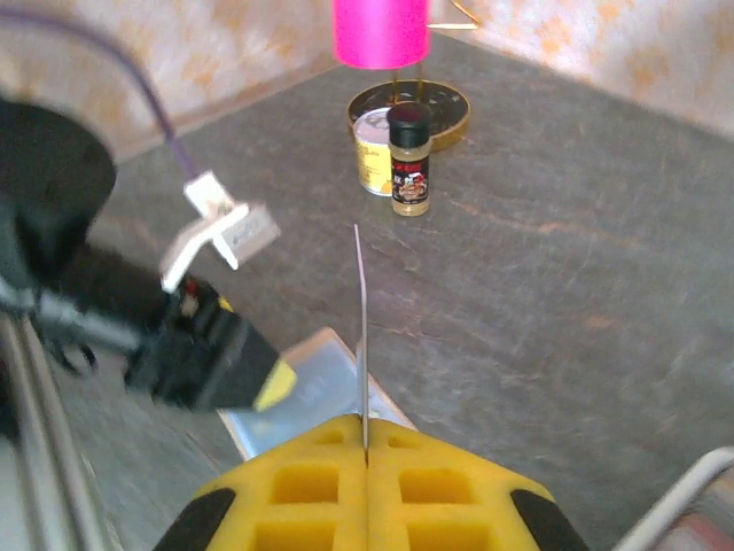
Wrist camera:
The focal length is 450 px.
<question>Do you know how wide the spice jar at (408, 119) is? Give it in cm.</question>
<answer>The spice jar at (408, 119): about 3.4cm.</answer>
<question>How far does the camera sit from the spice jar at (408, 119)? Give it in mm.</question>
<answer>Estimated at 388mm.</answer>
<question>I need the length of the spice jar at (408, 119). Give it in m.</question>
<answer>My estimate is 0.109m.</answer>
